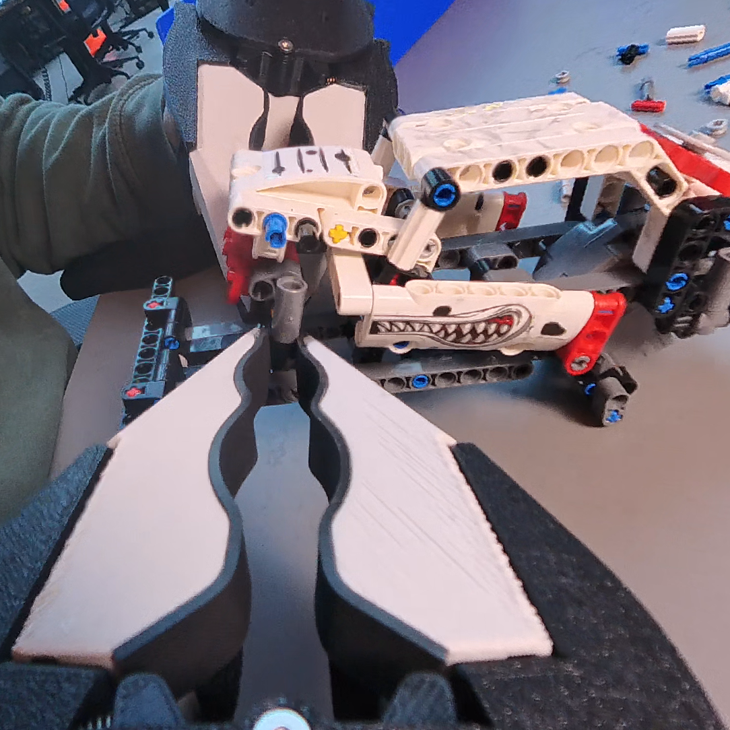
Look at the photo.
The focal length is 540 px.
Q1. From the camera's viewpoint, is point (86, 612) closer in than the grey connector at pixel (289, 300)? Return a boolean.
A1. true

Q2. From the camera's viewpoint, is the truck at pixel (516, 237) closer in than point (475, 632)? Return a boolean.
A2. false

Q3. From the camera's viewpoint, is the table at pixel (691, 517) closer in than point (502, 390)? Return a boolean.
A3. true

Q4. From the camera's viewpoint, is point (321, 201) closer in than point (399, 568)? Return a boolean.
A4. false

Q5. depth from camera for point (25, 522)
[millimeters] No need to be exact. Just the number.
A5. 72

